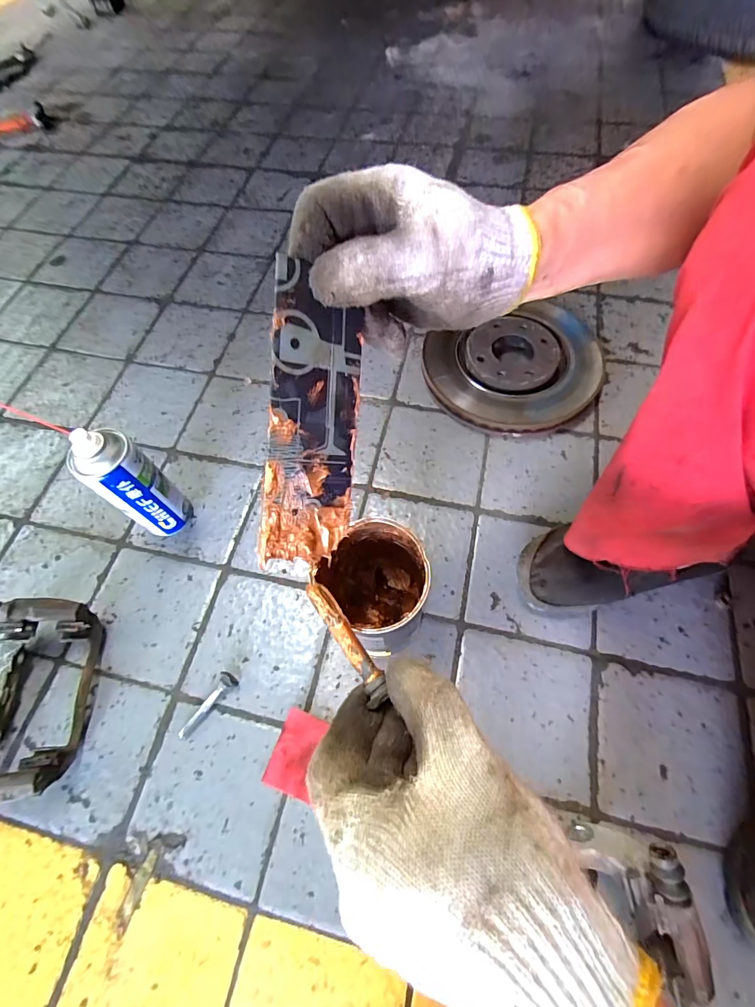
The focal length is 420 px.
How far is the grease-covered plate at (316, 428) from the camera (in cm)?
23.8
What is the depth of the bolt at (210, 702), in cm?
46.9
